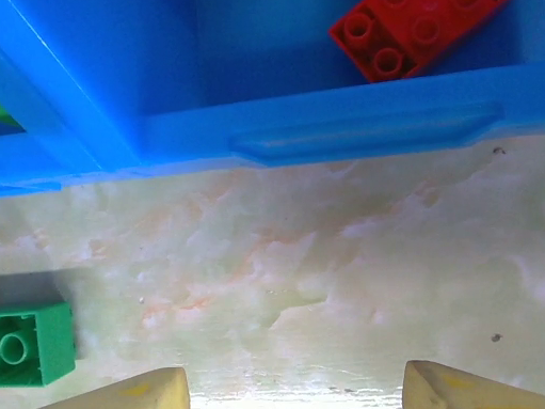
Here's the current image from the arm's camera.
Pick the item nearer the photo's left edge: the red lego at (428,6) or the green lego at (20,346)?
The green lego
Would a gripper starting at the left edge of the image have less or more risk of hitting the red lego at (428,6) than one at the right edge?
Less
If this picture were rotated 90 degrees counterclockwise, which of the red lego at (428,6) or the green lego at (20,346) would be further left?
The red lego
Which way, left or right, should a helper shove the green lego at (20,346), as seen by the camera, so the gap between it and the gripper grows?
Left
